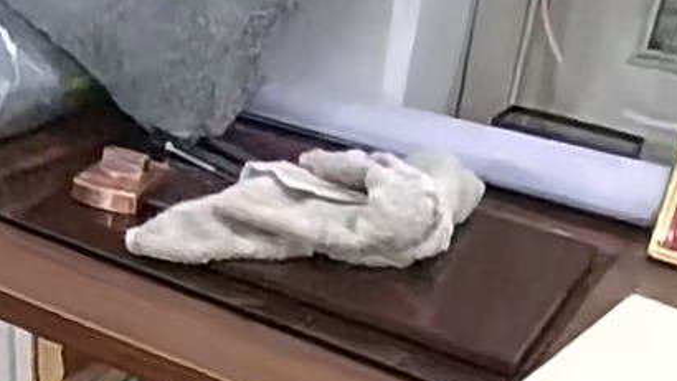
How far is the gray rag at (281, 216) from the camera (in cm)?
50.1
